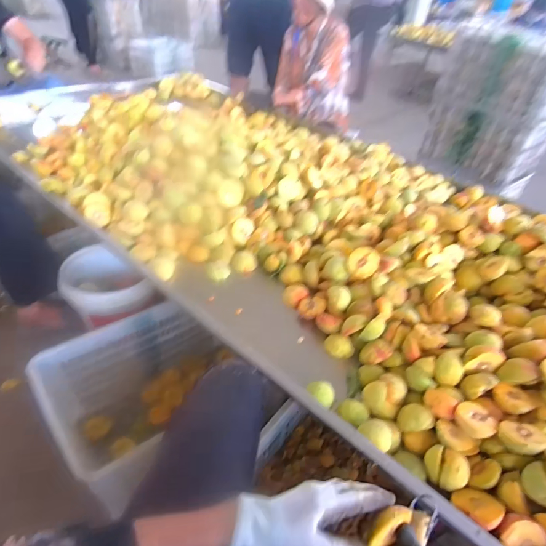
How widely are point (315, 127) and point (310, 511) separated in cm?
206.9

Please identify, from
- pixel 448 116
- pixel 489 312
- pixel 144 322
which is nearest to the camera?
pixel 489 312

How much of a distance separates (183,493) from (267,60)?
100.42 inches

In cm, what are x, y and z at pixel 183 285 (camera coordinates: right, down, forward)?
(-19.7, 3.6, 83.0)

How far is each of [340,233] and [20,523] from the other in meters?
1.068

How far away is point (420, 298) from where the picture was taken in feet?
2.540

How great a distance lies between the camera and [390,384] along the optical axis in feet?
2.001

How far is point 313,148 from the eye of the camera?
1.233 meters

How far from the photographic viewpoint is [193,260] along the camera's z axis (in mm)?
917

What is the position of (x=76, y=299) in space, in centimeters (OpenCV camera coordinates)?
(-55.2, 8.4, 104.8)

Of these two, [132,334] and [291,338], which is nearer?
[291,338]

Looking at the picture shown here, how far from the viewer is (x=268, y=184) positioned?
104.9cm

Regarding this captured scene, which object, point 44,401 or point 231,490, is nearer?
point 231,490

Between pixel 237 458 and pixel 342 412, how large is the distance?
0.194 meters

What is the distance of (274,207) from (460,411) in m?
0.702

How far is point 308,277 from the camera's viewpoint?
86.0 centimetres

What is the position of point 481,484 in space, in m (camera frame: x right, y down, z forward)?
(0.320, 0.325, 0.506)

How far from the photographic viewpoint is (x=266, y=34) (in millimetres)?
2358

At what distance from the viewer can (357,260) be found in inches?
31.71

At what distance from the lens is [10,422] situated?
34.61 inches

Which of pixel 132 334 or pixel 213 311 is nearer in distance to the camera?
pixel 213 311

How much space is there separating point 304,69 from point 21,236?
5.051ft

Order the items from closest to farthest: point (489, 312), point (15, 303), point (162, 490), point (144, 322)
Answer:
point (162, 490) → point (489, 312) → point (144, 322) → point (15, 303)
